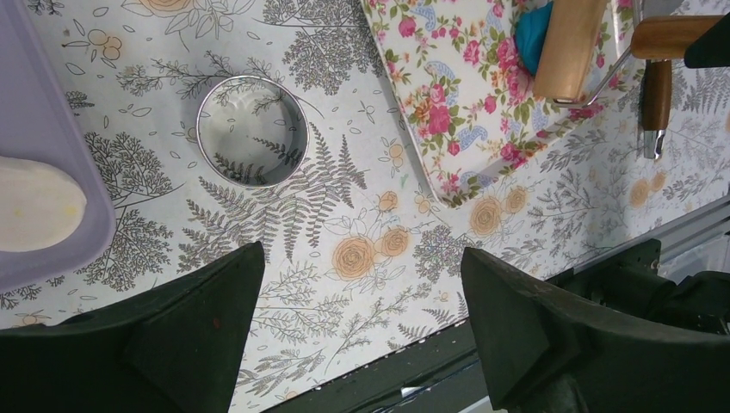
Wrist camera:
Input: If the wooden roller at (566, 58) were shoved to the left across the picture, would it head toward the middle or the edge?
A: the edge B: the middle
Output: B
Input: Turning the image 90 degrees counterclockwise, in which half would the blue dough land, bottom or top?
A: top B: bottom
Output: A
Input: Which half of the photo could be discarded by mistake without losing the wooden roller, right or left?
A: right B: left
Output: B
